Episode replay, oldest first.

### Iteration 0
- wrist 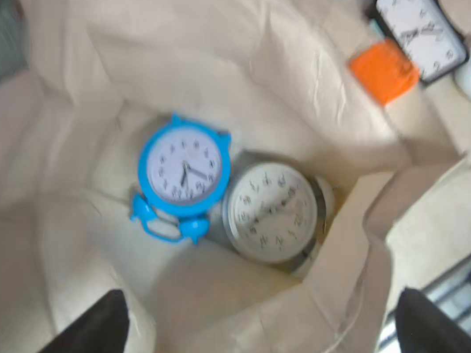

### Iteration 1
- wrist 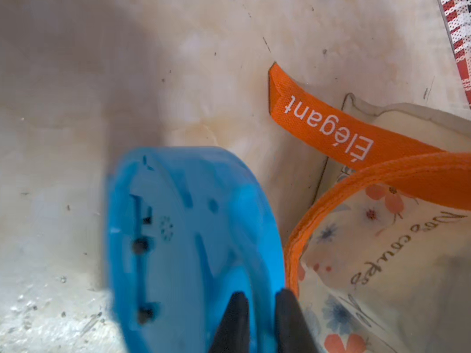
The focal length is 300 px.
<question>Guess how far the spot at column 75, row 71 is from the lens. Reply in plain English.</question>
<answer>The depth of the spot at column 75, row 71 is 16.2 cm.</answer>
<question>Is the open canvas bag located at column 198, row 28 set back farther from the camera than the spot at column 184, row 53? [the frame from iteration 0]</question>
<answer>No.</answer>
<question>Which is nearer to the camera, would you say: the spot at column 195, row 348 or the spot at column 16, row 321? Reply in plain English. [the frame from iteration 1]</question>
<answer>Between the spot at column 195, row 348 and the spot at column 16, row 321, the one that comes first in depth is the spot at column 195, row 348.</answer>
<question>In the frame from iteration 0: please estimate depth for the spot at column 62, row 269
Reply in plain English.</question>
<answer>The z-distance from the camera to the spot at column 62, row 269 is 20.9 cm.</answer>
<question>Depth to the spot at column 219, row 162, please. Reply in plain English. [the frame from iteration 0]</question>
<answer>Measured from the camera, the spot at column 219, row 162 is 36.4 cm away.</answer>
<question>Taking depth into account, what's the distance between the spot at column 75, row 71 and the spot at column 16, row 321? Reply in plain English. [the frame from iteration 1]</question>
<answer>Going straight from the spot at column 75, row 71 to the spot at column 16, row 321 covers 12.4 cm.</answer>
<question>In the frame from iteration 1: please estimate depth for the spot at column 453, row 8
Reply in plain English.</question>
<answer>The image puts the spot at column 453, row 8 at a depth of 54.5 cm.</answer>
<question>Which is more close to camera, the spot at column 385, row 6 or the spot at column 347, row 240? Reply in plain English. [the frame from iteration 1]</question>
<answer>In the depth comparison of the spot at column 385, row 6 and the spot at column 347, row 240, the closer one is the spot at column 347, row 240.</answer>
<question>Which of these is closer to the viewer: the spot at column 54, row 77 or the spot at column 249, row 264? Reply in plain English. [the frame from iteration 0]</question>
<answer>Of the spot at column 54, row 77 and the spot at column 249, row 264, the lower depth value goes to the spot at column 54, row 77.</answer>
